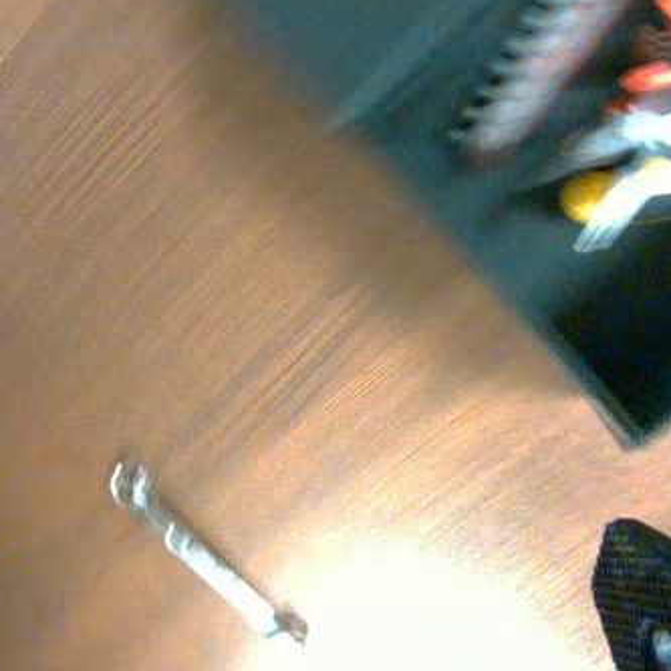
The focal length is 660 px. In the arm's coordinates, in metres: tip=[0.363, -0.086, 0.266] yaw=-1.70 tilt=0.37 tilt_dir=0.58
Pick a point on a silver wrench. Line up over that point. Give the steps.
Silver wrench: at (275, 623)
Where the gripper would land: (414, 302)
Offset right in the picture: about -0.077 m
Offset up in the picture: about -0.210 m
Picture right, in the arm's axes = (cos(yaw), sin(yaw)) = (cos(-1.70), sin(-1.70)) = (-0.129, -0.992)
Picture up, in the arm's axes = (-sin(yaw), cos(yaw)) = (0.992, -0.129)
Move = offset right * picture right + offset up * picture up = -0.077 * (-0.129, -0.992) + (-0.210) * (0.992, -0.129) = (-0.198, 0.103) m
Target = tip + move = (0.363, -0.086) + (-0.198, 0.103) = (0.165, 0.017) m
Distance to move = sqrt((-0.198)^2 + 0.103^2) = 0.223 m
Lined up before the move (within 0.02 m)? 0.223 >= 0.02, so no
